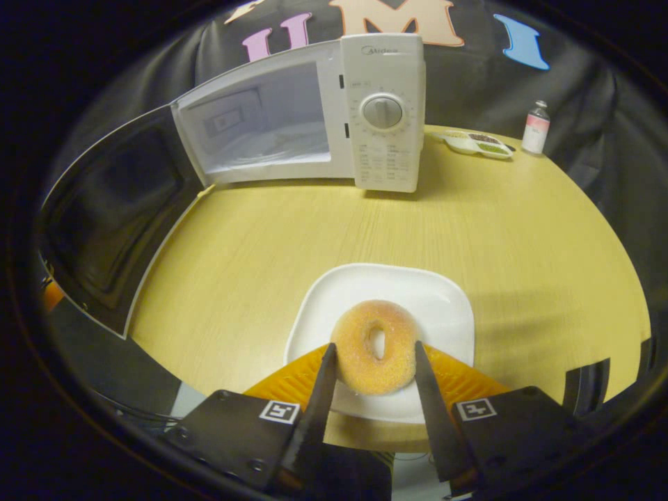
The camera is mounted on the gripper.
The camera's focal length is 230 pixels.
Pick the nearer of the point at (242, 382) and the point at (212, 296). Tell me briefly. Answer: The point at (242, 382) is nearer the lens.
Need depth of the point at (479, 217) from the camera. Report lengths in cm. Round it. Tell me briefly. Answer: The depth is 23 centimetres.
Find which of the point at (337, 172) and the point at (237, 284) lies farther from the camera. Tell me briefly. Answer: The point at (337, 172), by depth.
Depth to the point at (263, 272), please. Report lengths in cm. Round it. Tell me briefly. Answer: 23 centimetres or so.
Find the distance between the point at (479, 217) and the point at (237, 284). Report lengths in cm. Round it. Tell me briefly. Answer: I'd say 29 centimetres.
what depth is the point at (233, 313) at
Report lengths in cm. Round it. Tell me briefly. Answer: I'd say 20 centimetres.
